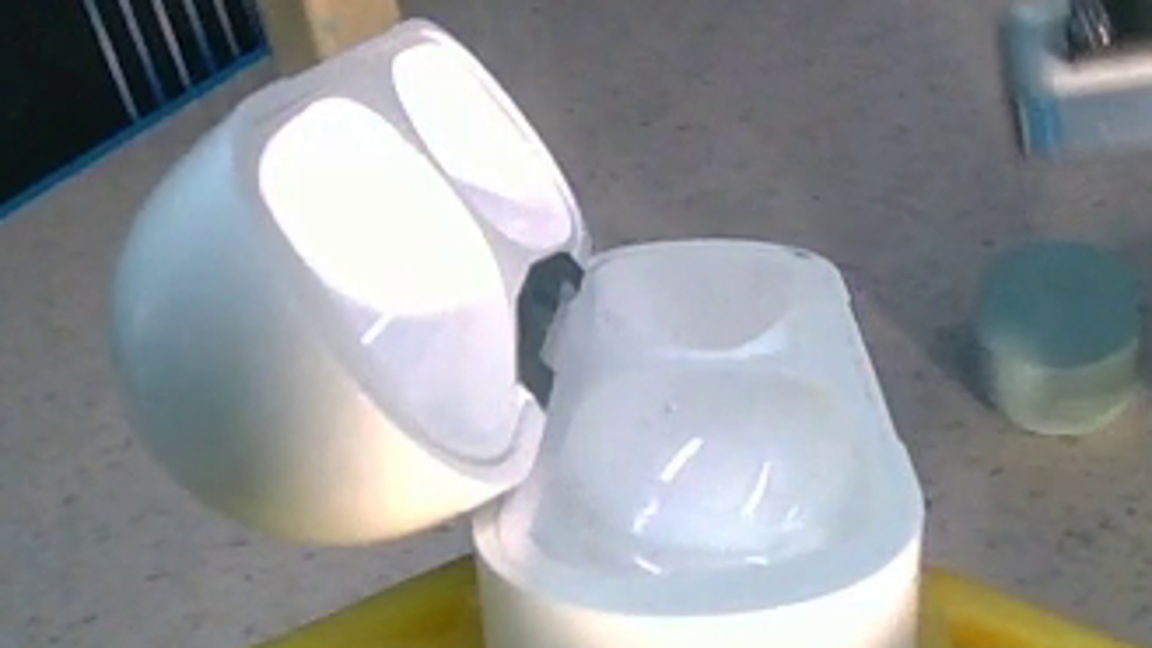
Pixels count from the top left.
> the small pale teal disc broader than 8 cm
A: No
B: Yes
A
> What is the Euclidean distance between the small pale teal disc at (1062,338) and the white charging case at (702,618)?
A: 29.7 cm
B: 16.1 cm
A
